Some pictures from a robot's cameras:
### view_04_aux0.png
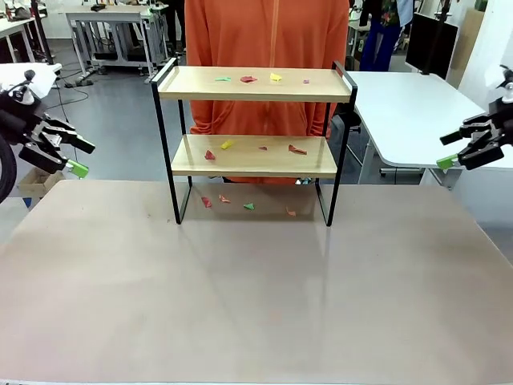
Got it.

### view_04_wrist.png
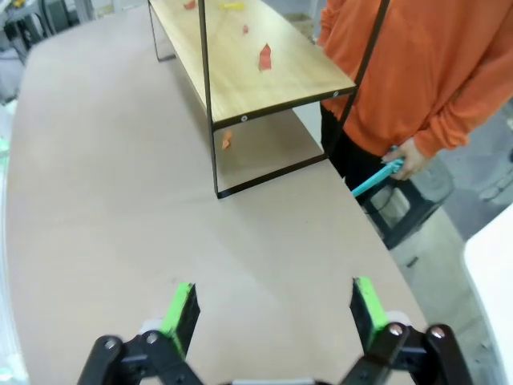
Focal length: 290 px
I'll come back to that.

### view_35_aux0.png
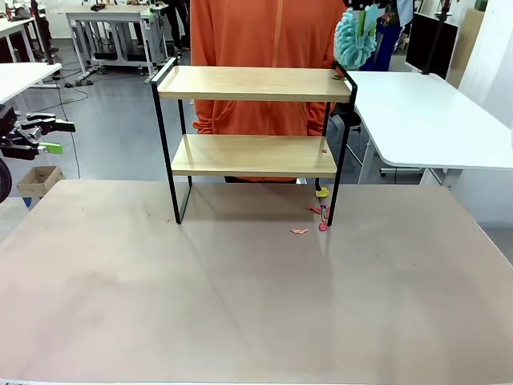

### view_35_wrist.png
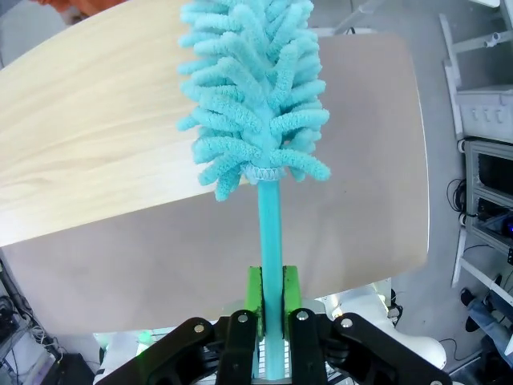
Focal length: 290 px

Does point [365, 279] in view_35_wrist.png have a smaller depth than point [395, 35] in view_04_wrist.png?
No.

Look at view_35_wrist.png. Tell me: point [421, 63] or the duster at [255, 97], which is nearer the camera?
The duster at [255, 97].

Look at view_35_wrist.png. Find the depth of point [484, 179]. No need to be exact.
55 in.

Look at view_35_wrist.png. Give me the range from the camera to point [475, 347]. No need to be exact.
81 in.

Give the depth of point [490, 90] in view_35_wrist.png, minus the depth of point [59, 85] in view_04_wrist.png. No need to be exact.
22 in.

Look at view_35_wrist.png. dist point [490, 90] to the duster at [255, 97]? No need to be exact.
69 in.

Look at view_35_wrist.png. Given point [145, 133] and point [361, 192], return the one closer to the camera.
Point [145, 133].

